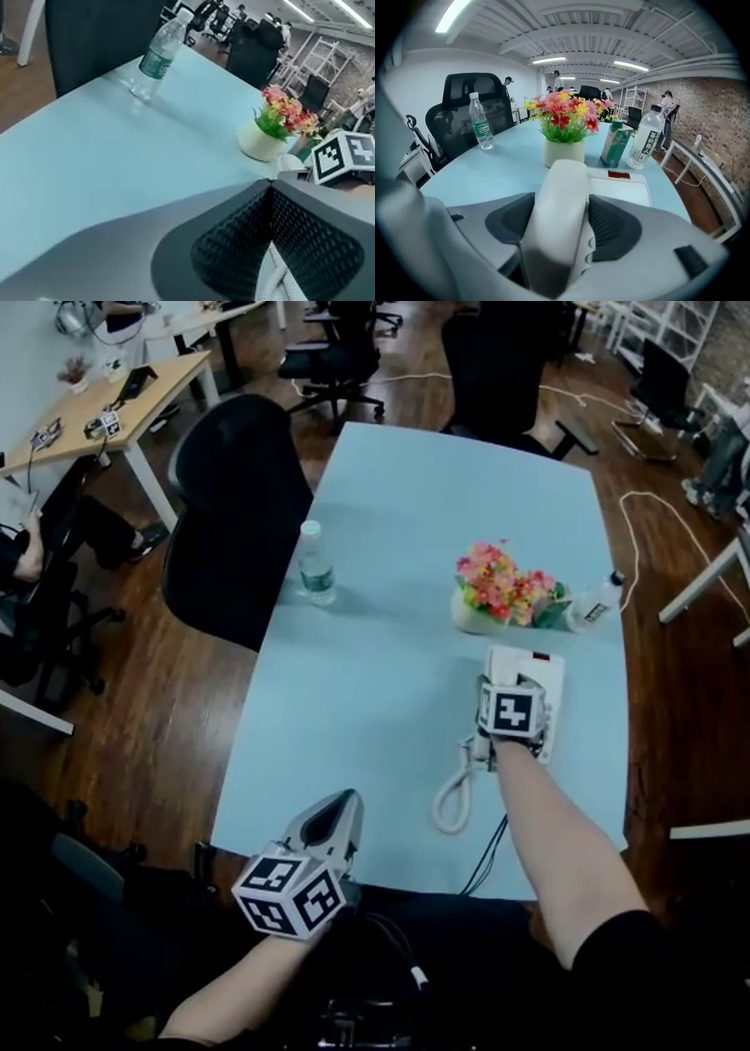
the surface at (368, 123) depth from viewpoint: 2.18m
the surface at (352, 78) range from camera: 3.25m
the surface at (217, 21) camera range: 4.44m
